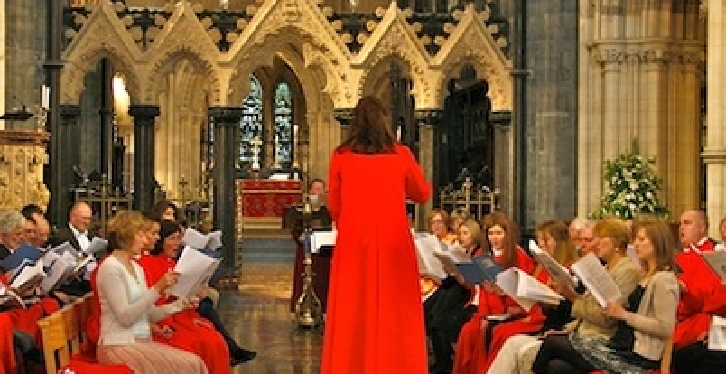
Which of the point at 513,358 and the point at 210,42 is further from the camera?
the point at 210,42

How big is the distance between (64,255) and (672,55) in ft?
34.7

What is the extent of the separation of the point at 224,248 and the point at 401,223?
538 inches

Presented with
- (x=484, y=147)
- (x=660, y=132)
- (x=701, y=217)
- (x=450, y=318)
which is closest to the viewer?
(x=701, y=217)

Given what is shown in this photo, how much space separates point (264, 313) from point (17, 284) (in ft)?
27.5

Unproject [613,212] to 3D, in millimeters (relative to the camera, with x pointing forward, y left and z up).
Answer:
(16669, -2832, -286)

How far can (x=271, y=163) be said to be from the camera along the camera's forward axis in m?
33.1

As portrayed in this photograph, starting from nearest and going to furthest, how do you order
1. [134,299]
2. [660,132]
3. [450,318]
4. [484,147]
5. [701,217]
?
[134,299] < [701,217] < [450,318] < [660,132] < [484,147]

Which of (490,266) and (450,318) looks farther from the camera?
(450,318)

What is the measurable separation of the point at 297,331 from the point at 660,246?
711 centimetres

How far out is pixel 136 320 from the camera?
7.85 m

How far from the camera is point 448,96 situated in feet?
81.7

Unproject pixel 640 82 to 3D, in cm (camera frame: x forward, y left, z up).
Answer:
(1761, -332, 125)

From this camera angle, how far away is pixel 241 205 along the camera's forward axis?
89.5 feet

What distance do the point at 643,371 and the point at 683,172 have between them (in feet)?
34.4

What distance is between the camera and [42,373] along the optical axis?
325 inches

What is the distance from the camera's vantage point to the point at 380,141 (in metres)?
6.41

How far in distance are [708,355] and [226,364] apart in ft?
10.1

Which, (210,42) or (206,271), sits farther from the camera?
(210,42)

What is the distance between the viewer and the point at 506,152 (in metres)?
20.1

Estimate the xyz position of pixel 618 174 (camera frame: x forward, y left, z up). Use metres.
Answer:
(16.78, -2.91, 0.14)

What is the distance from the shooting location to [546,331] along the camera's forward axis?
30.2 feet

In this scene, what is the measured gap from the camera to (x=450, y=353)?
1123cm
